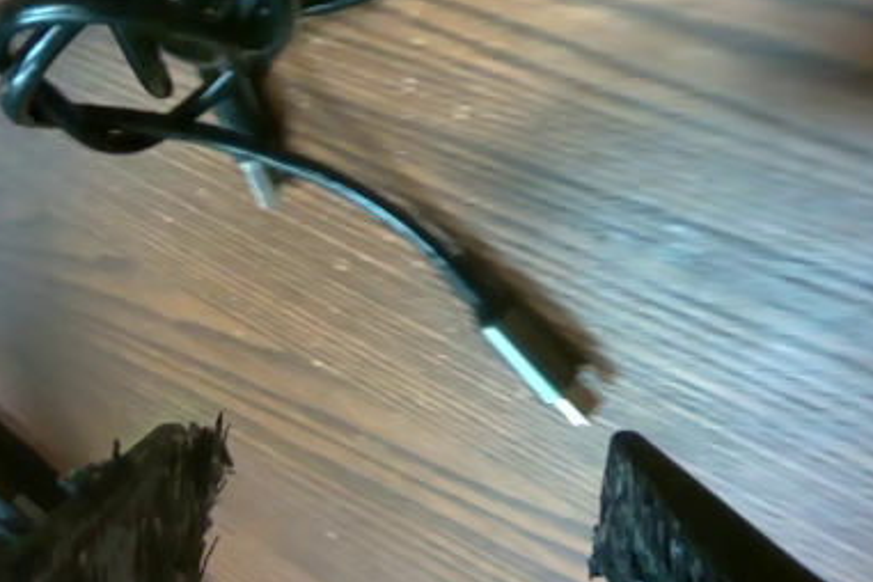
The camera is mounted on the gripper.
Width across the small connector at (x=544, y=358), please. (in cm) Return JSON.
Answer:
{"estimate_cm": 1.2}
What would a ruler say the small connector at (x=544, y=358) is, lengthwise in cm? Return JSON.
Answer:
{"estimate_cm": 2.6}
